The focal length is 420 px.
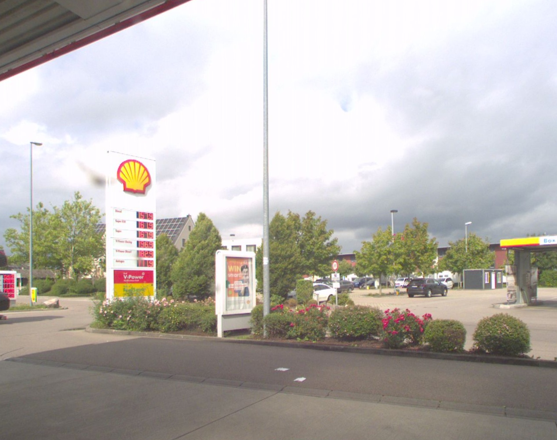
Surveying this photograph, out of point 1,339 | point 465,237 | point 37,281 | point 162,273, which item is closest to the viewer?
point 1,339

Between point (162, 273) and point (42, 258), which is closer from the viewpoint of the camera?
point (162, 273)

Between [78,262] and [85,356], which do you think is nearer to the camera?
[85,356]

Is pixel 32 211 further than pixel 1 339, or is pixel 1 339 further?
pixel 32 211

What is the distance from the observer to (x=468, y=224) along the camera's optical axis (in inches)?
2087

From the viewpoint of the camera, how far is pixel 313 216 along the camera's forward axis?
111 feet

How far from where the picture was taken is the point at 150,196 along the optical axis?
18.7m

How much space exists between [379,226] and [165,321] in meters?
28.3

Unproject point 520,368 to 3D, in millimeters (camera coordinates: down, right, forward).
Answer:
(2549, 4243, 7070)

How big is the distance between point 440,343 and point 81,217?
6540 centimetres

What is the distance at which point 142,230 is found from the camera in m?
18.2

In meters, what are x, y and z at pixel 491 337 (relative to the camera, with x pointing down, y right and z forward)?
(2.25, 4.15, 7.96)

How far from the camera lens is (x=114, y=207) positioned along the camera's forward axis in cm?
1745

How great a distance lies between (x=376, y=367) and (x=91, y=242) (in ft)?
197

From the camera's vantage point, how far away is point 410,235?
4200 cm

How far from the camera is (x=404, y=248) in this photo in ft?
138

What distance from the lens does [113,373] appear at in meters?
7.55

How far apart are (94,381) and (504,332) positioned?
7.59 meters

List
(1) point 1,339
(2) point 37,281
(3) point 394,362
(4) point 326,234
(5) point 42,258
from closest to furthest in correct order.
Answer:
(3) point 394,362, (1) point 1,339, (4) point 326,234, (2) point 37,281, (5) point 42,258

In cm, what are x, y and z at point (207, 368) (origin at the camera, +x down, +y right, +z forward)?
(275, -135, 769)

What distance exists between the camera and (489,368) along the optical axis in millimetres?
7144

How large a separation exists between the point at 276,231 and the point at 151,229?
404 inches

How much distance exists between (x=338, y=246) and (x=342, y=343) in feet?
77.4
